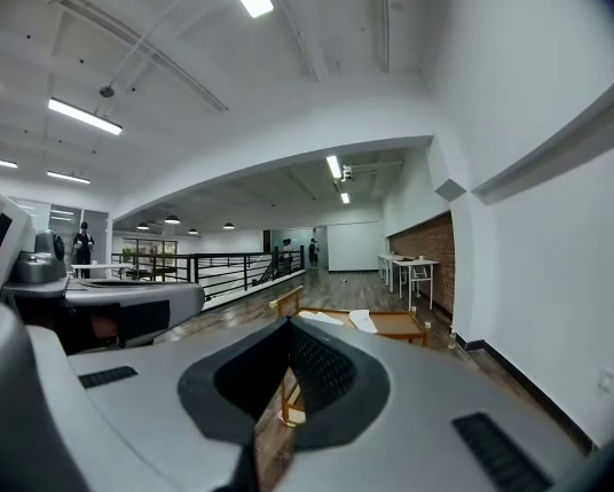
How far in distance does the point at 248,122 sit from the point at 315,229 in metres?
4.46

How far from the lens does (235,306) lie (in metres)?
3.00

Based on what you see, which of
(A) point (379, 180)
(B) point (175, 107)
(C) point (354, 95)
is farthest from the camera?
(A) point (379, 180)

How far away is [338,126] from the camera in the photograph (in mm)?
1686

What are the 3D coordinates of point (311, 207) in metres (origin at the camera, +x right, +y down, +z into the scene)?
(0.157, -1.421, 6.237)

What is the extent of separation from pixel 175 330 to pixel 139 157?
448.9cm

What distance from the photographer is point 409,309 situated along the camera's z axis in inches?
99.24

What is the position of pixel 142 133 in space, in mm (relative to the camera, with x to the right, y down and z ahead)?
(-3378, -2309, 2243)

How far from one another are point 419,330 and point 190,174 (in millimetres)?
3354

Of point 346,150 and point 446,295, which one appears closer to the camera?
point 346,150

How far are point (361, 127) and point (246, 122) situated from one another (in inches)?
63.20

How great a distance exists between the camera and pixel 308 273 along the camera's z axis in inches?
239.16

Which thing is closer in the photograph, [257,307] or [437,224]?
[437,224]

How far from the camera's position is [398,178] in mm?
3844

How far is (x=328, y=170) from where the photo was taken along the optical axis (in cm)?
455.1

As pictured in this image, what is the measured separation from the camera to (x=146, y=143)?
8.418 ft

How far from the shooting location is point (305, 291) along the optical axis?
423.1 cm

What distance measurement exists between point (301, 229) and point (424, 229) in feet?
12.89

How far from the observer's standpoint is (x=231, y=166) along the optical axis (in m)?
2.11

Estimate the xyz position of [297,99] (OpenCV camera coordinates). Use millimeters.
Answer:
(-89, -1904, 1818)

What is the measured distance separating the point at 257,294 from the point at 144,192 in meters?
3.65

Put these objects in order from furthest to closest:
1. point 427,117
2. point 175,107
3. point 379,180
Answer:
point 379,180 > point 175,107 > point 427,117

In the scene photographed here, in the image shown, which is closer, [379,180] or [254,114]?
[254,114]
